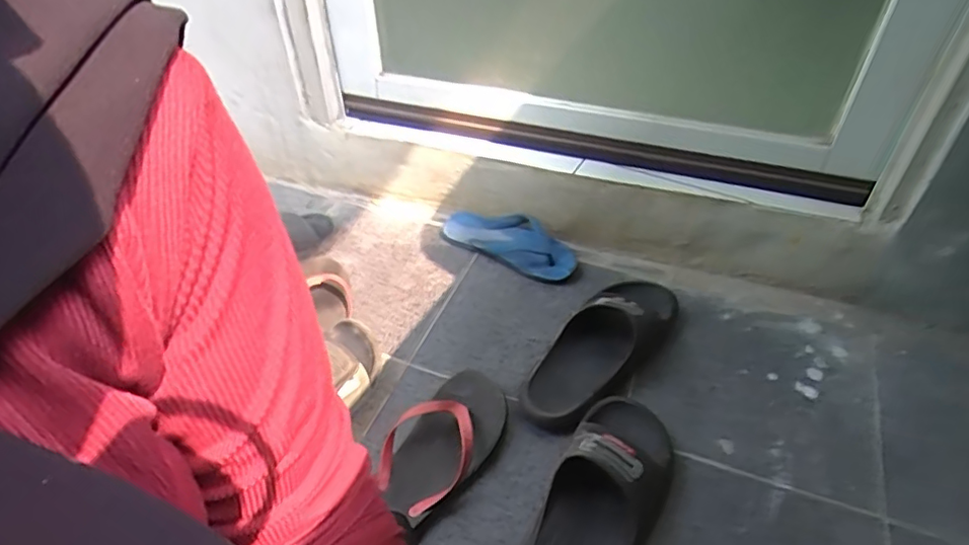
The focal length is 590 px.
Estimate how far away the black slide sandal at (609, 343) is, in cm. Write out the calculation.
Opposite edges: (664, 285), (532, 420)
Actual span: about 25.6 cm
Span in pixels = sqrt((664 - 532)^2 + (420 - 285)^2) = 189 px
Distance from the camera = focal length * actual span / span in pixels = 590 * 25.6 / 189 = 79.9 cm
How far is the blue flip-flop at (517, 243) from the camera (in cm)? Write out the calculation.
Opposite edges: (452, 214), (575, 270)
Actual span: about 22.8 cm
Span in pixels = sqrt((575 - 452)^2 + (270 - 214)^2) = 135 px
Distance from the camera = focal length * actual span / span in pixels = 590 * 22.8 / 135 = 99.6 cm
